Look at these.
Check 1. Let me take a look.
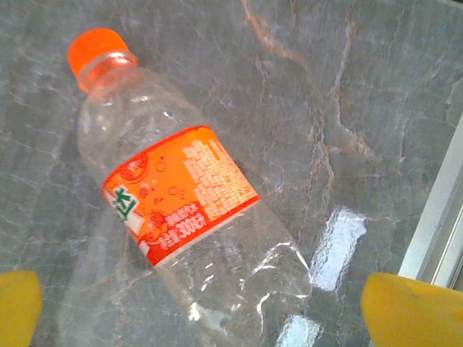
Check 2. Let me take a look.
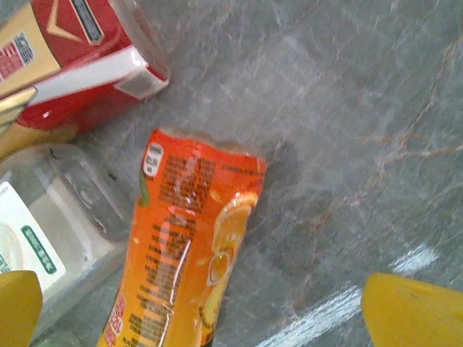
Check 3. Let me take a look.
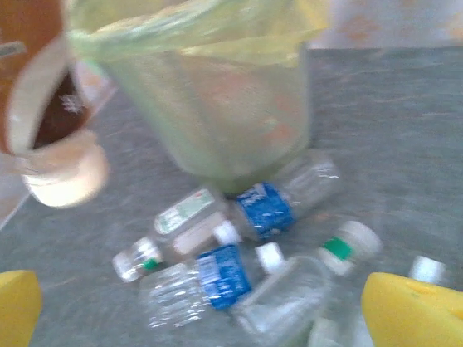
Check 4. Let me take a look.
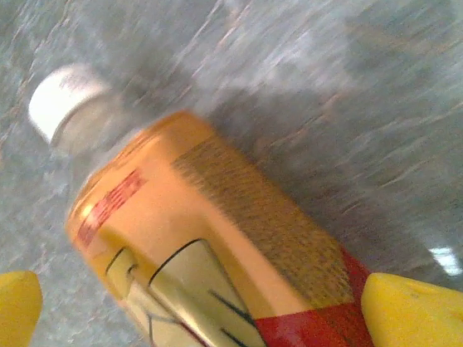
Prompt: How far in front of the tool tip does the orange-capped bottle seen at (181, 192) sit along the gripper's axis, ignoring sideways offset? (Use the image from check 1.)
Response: 3.9 centimeters

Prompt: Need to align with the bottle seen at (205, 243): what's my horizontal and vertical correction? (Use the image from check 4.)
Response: right 0.1 centimeters, then up 1.6 centimeters

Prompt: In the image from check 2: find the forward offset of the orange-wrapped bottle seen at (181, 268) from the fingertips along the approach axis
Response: 4.3 centimeters

